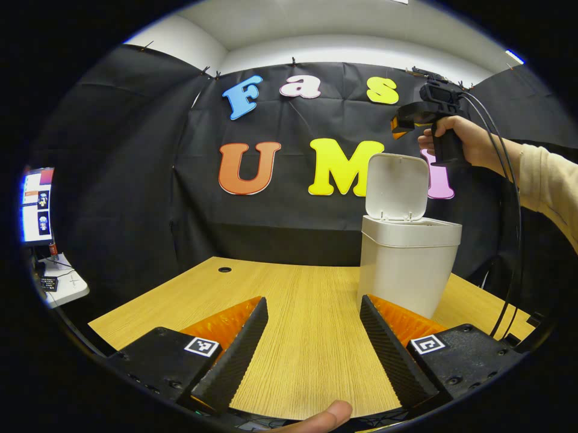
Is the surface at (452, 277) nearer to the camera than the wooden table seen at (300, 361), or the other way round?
The wooden table seen at (300, 361) is nearer.
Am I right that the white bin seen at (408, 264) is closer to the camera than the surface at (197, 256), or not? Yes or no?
yes
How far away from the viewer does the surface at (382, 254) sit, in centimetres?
The depth is 32.4 cm.
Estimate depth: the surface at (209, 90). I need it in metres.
About 0.939 m.
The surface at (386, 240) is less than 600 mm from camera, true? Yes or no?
yes
